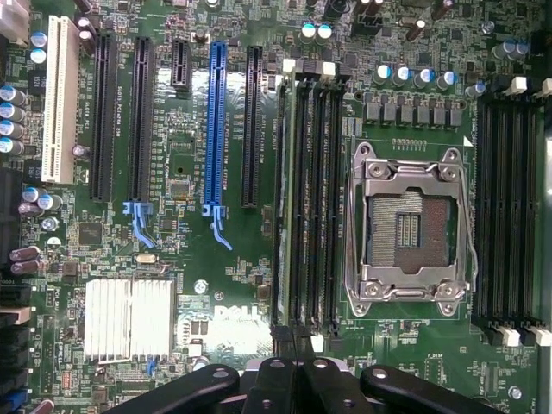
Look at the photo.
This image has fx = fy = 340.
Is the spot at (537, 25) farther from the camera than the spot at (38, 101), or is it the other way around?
the spot at (537, 25)
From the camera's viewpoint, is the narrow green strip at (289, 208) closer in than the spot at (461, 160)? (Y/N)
Y
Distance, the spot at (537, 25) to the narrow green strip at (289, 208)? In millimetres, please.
207 mm
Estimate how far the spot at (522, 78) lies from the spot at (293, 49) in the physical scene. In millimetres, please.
135 mm
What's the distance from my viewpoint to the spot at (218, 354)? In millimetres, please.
196 mm
